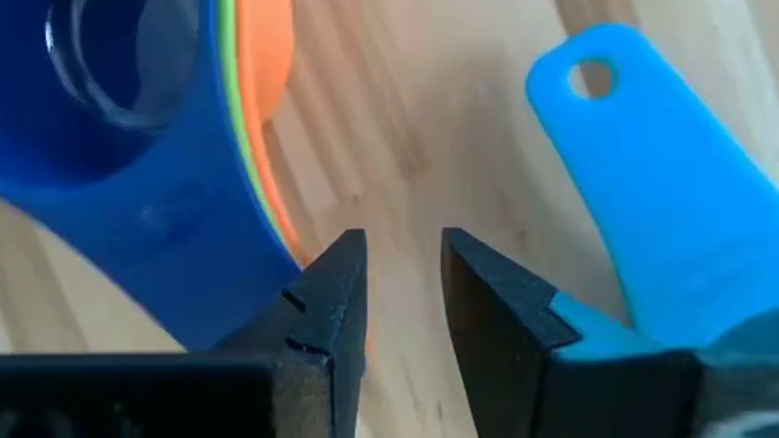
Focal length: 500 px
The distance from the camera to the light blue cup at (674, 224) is 10.9 cm.
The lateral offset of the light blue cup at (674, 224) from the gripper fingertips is 5.8 cm right.
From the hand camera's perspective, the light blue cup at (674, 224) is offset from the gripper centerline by 0.5 cm up.
